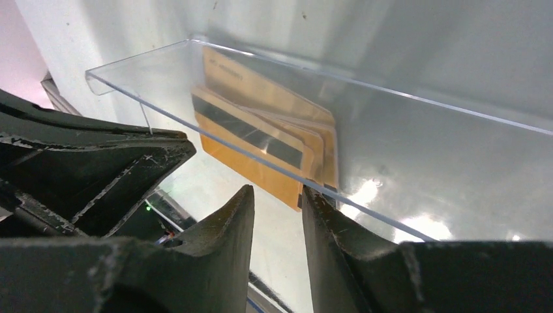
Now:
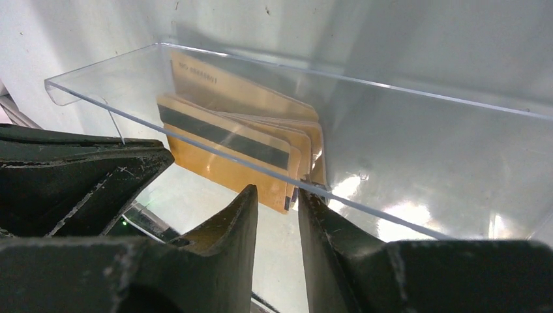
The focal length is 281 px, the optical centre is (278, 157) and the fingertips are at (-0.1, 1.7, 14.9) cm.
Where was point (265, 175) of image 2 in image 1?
[279, 172]
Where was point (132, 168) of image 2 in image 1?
[156, 157]
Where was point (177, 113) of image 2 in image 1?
[208, 105]
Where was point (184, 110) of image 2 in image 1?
[215, 102]
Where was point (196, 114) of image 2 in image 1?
[225, 107]
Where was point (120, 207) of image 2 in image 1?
[143, 192]
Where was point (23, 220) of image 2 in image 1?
[59, 197]
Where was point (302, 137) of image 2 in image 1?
[316, 139]
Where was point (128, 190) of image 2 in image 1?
[151, 177]
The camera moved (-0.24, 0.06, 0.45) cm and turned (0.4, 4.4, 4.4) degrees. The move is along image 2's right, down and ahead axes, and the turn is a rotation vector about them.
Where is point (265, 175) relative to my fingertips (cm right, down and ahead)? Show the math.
In image 1: (279, 172)
Lens distortion: small
Corrected for the turn = (279, 172) rotated by (-0.4, -4.4, -4.4) degrees = (259, 175)
Disparity in x = 259 − 265 = -6 px, too small to triangulate
Estimated depth ≈ 14.1 cm
Right of the camera = (x − centre x) × depth / focal length = (265 − 278) × 14.1 / 281 = -0.7 cm
Down from the camera = (y − centre y) × depth / focal length = (175 − 157) × 14.1 / 281 = 0.9 cm
Offset = (right, down, depth) − fingertips = (-0.7, 0.9, 14.1) − (-0.1, 1.7, 14.9) = (-0.6, -0.8, -0.8) cm
Between the fingers? maybe
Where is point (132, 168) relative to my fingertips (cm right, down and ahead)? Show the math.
In image 1: (156, 157)
Lens distortion: small
Corrected for the turn = (156, 157) rotated by (-0.4, -4.4, -4.4) degrees = (130, 170)
Disparity in x = 130 − 132 = -2 px, too small to triangulate
Estimated depth ≈ 16.2 cm
Right of the camera = (x − centre x) × depth / focal length = (132 − 278) × 16.2 / 281 = -8.4 cm
Down from the camera = (y − centre y) × depth / focal length = (168 − 157) × 16.2 / 281 = 0.6 cm
Offset = (right, down, depth) − fingertips = (-8.4, 0.6, 16.2) − (-0.1, 1.7, 14.9) = (-8.3, -1.1, 1.3) cm
Between the fingers? no
